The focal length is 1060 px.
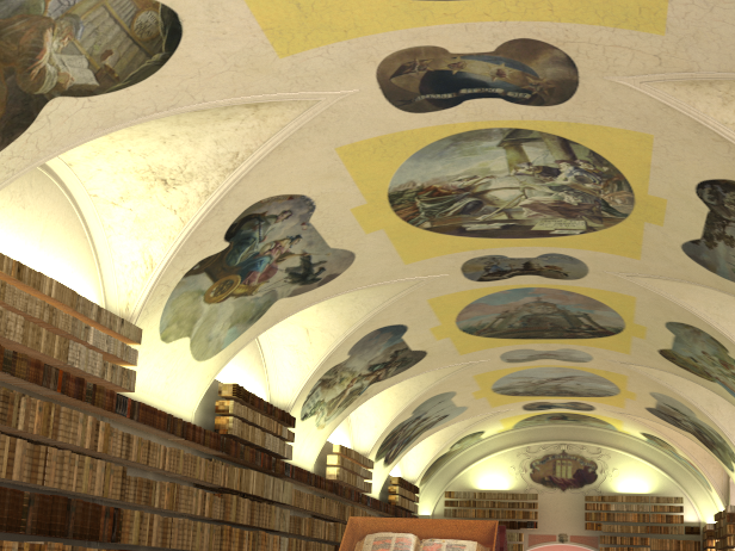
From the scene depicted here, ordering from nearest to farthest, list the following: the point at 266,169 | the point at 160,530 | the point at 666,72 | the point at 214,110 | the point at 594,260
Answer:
the point at 666,72 < the point at 214,110 < the point at 266,169 < the point at 160,530 < the point at 594,260

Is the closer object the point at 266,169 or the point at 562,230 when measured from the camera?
the point at 266,169

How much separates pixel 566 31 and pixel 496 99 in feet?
6.44

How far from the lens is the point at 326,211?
1640 centimetres

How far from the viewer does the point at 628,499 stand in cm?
3665

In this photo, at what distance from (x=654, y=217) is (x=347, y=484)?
13454 millimetres

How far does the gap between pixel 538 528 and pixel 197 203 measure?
87.6 feet

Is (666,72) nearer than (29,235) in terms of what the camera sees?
Yes

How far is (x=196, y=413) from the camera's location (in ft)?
61.3

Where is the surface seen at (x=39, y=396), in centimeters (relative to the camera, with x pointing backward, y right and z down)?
(-1358, -419, 156)

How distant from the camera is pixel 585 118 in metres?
13.8

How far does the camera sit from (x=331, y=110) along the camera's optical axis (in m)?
13.6

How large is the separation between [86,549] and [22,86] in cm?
588

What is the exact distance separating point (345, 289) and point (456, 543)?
11616 millimetres

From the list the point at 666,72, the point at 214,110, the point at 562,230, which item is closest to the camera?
the point at 666,72

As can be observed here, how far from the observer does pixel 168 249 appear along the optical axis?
49.2ft

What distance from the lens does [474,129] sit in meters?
14.5

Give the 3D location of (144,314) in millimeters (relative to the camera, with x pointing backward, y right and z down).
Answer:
(-15506, -3242, 572)

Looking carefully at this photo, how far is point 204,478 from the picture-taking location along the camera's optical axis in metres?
17.3

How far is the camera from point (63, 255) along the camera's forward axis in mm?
14308

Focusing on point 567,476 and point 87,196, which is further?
point 567,476

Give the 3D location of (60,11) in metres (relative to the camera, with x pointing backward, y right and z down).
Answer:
(-10.23, -2.89, -2.48)

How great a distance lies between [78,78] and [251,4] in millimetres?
1938
